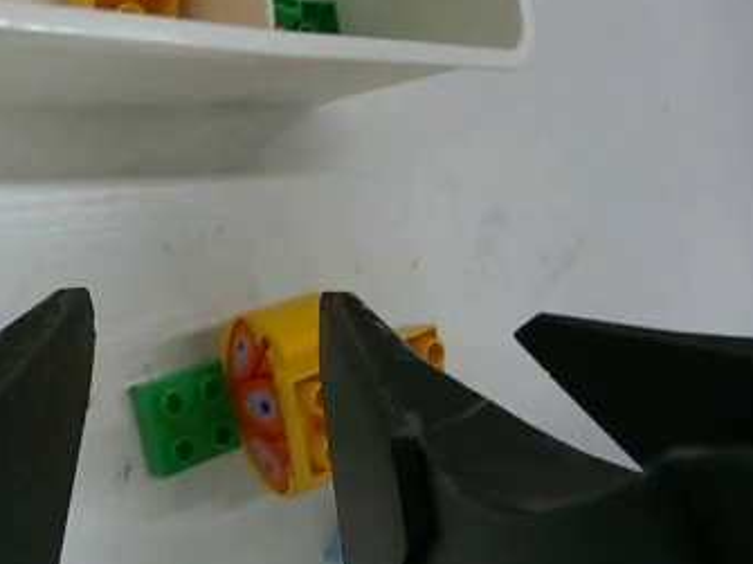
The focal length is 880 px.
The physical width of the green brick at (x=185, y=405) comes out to 3.1 centimeters.
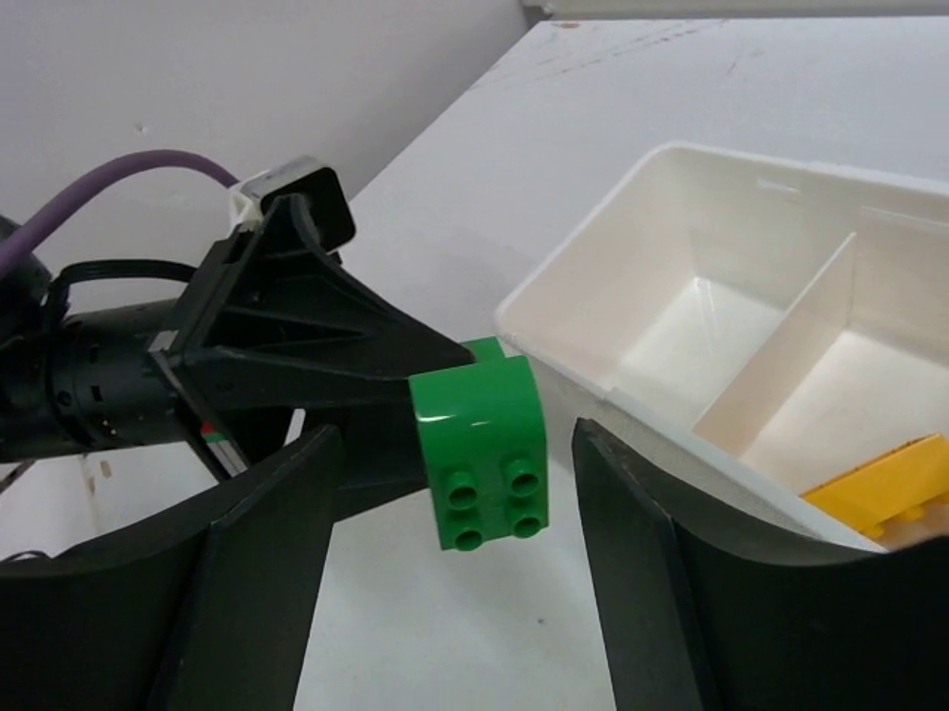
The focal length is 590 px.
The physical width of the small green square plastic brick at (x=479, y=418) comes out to 3.0 centimeters.
